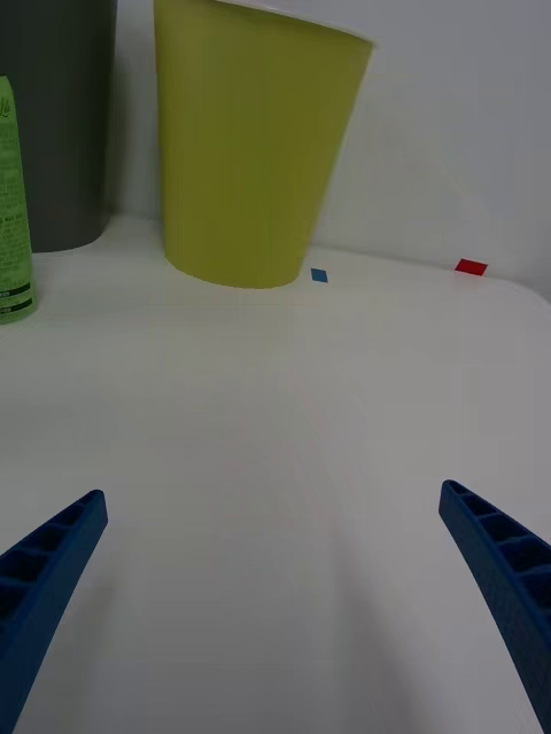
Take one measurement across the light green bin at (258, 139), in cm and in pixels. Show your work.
Physical size: about 23.2 cm
Edge pixels: (191, 275), (267, 10)
Size in pixels = sqrt((267 - 191)^2 + (275 - 10)^2) = 276 px
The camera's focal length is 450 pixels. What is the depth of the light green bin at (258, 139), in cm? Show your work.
Distance from the camera = focal length * physical size / size in pixels = 450 * 23.2 / 276 = 37.8 cm
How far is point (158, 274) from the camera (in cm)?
45.6
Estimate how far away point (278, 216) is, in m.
0.430
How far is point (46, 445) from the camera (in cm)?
24.9
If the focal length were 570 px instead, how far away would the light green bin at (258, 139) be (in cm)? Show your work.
Distance from the camera = focal length * physical size / size in pixels = 570 * 23.2 / 276 = 47.9 cm
